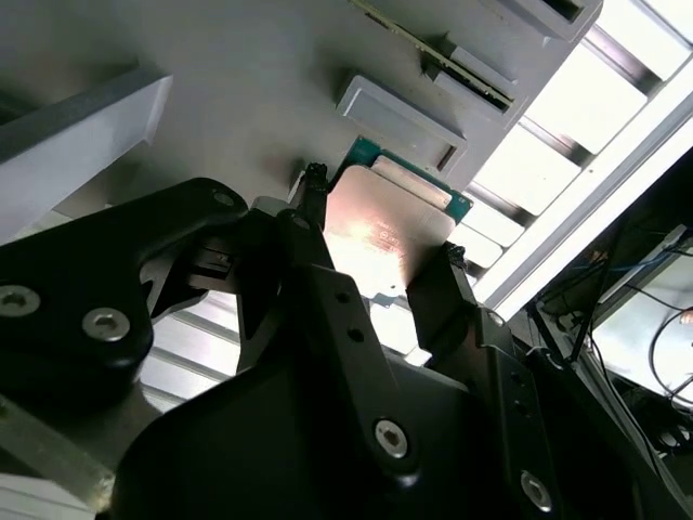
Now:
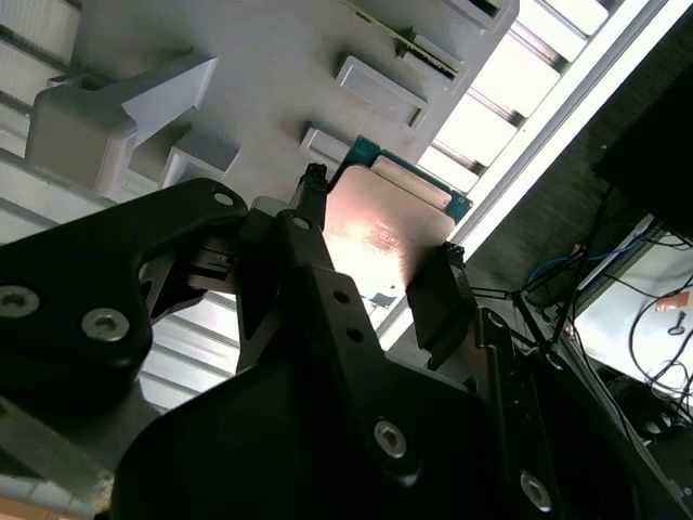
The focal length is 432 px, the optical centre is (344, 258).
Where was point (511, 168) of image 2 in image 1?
[568, 218]
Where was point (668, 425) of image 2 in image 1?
[687, 438]
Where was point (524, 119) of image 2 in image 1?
[591, 156]
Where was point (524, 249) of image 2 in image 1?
hidden
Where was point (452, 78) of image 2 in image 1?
[503, 109]
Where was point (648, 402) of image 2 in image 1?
[666, 415]
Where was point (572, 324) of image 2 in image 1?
[590, 336]
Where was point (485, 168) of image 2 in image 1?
[534, 217]
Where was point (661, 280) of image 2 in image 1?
[686, 291]
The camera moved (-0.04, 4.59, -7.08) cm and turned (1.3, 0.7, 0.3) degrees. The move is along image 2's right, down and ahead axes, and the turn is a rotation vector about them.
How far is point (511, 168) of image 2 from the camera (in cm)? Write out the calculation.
In image 1: (568, 218)
Lens distortion: small
Without the rotation = (568, 218) rotated by (-1.3, -0.7, -0.3) degrees = (561, 227)
Disparity in y = 227 - 168 = 59 px
Pixels from centre = 227 - 258 = -31 px
Depth = (focal length * move down - pixels from centre * move ahead) / disparity = (432 * 4.59 - (-31) * (-7.08)) / 59 = (1982.88 - 219.48) / 59 = 1763.4 / 59 = 29.9 cm
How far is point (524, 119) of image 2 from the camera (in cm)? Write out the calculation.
In image 1: (591, 156)
Lens distortion: small
Without the rotation = (591, 156) rotated by (-1.3, -0.7, -0.3) degrees = (582, 166)
Disparity in x = 582 - 524 = 58 px
Pixels from centre = 582 - 344 = 238 px
Depth = (focal length * move right - pixels from centre * move ahead) / disparity = (432 * (-0.04) - 238 * (-7.08)) / 58 = (-17.28 - (-1685.04)) / 58 = 1667.76 / 58 = 28.8 cm
